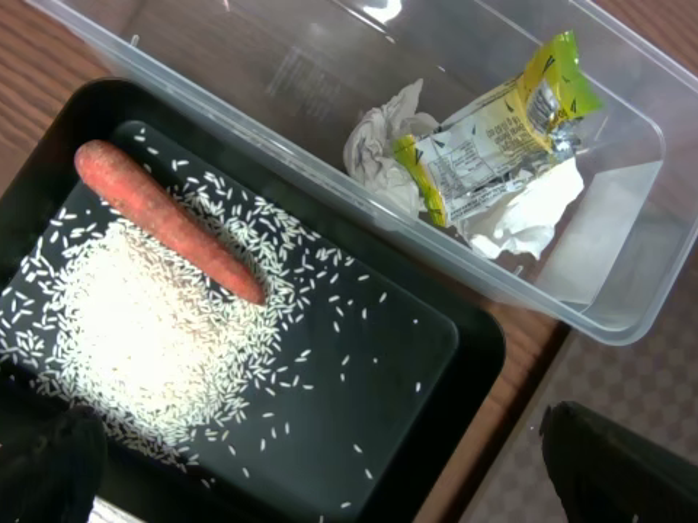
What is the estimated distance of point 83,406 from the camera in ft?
0.862

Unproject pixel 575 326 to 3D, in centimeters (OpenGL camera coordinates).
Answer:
(10.1, -2.9, -21.7)

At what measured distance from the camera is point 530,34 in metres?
0.249

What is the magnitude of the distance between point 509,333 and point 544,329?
0.083ft

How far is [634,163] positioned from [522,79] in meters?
0.087

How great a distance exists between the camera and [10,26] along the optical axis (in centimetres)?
26.1

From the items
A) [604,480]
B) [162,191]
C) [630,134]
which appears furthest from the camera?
[630,134]

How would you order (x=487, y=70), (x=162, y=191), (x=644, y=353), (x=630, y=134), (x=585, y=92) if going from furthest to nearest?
(x=644, y=353) → (x=487, y=70) → (x=630, y=134) → (x=162, y=191) → (x=585, y=92)

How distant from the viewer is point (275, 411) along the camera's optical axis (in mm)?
285

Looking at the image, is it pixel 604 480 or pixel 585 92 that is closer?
pixel 604 480

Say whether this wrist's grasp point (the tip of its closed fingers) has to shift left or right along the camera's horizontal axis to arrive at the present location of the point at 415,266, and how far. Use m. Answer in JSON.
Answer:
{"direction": "right", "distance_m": 0.047}

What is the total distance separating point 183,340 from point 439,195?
0.554ft

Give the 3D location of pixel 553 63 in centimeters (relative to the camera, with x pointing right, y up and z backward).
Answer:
(10.0, 9.7, -23.6)

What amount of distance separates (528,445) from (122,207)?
29.4cm

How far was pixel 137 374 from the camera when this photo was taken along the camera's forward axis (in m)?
0.269

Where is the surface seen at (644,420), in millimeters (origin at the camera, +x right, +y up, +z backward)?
(204, -110, -337)

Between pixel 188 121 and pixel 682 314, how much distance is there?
0.356m

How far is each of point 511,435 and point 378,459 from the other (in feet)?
0.294

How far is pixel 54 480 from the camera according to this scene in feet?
0.247

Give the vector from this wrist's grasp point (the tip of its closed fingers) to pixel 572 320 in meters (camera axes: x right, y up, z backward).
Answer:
(0.106, 0.008, -0.122)

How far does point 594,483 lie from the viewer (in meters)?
0.083

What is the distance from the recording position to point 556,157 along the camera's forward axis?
26.4 cm

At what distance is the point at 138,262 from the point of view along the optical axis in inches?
10.61

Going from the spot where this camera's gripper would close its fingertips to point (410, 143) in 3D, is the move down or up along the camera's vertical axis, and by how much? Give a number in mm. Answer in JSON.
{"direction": "up", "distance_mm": 96}

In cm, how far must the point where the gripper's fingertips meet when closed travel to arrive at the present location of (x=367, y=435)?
21.6

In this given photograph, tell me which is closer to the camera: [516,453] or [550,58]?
[550,58]

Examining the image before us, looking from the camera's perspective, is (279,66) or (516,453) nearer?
(279,66)
